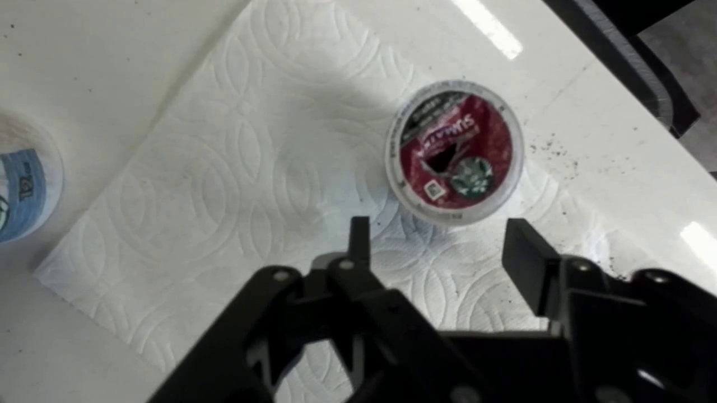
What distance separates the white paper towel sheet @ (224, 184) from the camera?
187mm
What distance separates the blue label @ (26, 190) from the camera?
160mm
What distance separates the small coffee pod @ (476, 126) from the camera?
147mm
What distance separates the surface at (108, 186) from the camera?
187mm
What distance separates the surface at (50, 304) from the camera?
186mm
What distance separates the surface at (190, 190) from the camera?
187mm
